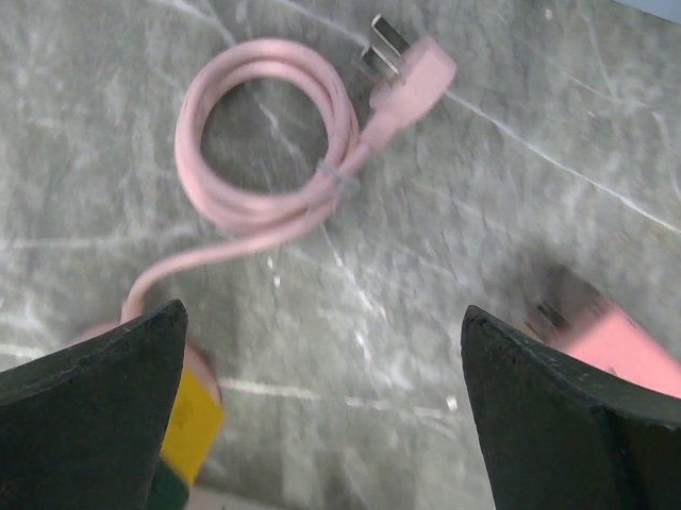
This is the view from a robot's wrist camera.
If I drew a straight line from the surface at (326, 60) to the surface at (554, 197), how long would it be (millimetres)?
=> approximately 126 millimetres
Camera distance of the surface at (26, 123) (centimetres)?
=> approximately 23.5 centimetres
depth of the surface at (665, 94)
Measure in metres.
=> approximately 0.204 metres
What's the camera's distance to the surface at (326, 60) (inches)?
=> approximately 7.8 inches
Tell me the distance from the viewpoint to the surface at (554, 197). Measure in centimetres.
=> approximately 22.2 centimetres
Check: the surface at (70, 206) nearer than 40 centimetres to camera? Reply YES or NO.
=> YES
